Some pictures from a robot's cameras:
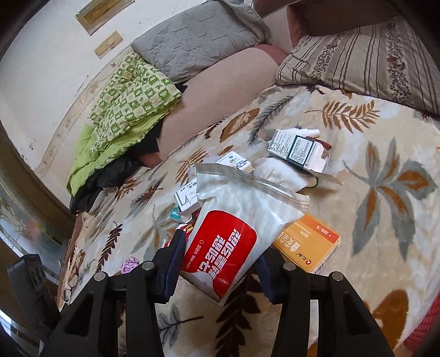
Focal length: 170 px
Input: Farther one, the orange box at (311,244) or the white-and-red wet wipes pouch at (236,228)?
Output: My answer is the orange box.
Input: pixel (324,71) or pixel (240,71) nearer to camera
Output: Pixel (324,71) is closer.
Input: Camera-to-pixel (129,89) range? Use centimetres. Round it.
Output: Its depth is about 55 centimeters.
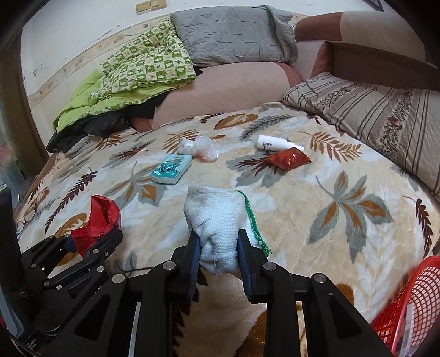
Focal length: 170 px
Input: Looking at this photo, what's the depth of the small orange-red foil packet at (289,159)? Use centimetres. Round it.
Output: It's 26 centimeters away.
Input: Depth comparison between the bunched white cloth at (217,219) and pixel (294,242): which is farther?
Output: pixel (294,242)
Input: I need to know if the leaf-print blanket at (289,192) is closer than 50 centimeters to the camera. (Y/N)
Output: Y
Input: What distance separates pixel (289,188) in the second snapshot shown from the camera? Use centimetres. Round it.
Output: 24 centimeters or so.
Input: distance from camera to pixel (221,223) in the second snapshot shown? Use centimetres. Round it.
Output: Somewhere near 11 centimeters.
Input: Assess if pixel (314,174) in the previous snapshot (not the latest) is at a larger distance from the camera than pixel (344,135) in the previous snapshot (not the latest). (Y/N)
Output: N
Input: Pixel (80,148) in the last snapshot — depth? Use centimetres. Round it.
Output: Its depth is about 51 centimeters.
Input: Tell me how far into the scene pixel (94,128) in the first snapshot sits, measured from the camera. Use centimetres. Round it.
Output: 65 centimeters or so.
